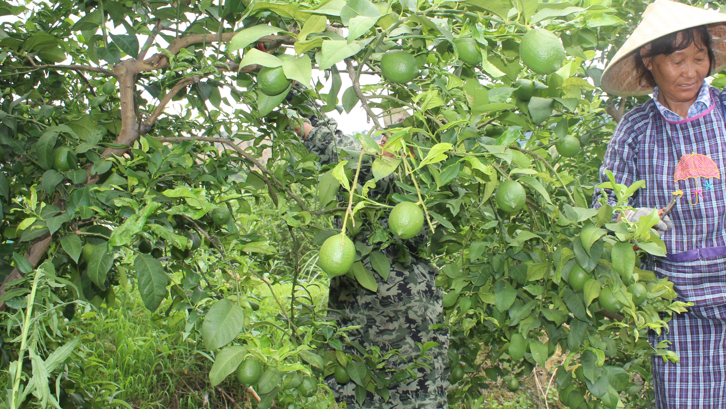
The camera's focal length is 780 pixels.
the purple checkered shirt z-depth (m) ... 1.9
